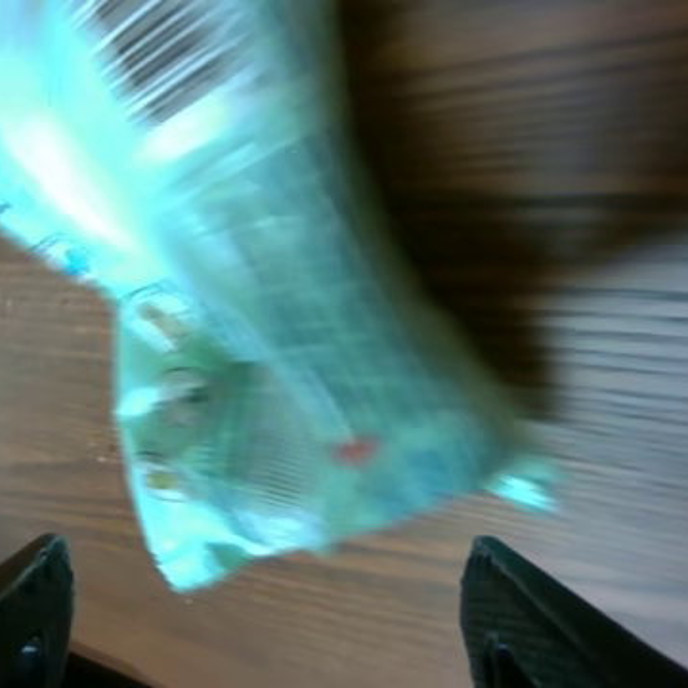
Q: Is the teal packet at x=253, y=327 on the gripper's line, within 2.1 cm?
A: No
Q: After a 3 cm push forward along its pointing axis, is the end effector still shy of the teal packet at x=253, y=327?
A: No
